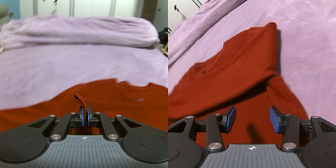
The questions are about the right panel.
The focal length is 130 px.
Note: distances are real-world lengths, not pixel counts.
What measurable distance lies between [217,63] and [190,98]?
12.4 centimetres

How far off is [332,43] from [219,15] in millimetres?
626

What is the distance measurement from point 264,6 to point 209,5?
0.54m

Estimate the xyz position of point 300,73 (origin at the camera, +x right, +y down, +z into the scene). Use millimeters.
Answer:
(72, -15, 180)

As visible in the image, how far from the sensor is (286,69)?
20.0cm

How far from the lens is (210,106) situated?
20.4cm

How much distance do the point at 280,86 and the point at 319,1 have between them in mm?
278

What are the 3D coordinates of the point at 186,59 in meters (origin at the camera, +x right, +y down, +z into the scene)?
(-0.352, -0.127, 0.603)

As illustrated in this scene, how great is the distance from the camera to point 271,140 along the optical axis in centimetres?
13.7

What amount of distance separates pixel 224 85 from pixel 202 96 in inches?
2.21

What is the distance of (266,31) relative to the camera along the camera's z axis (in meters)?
0.26

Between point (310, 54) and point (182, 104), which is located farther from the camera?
point (182, 104)

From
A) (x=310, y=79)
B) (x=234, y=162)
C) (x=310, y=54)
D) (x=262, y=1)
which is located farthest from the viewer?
(x=262, y=1)

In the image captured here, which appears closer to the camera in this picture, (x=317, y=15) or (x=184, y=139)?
(x=184, y=139)

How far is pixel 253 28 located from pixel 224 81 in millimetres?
165

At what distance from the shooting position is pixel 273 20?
0.31 meters

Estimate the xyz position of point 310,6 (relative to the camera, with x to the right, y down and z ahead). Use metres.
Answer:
(0.152, -0.199, 0.257)

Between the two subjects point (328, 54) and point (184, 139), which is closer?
point (184, 139)

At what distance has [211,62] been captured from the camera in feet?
1.21

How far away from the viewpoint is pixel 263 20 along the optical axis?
33.8cm

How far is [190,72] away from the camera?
391 millimetres

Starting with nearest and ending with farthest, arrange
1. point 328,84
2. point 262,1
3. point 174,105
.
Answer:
1. point 328,84
2. point 174,105
3. point 262,1

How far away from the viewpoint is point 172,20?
1732 millimetres
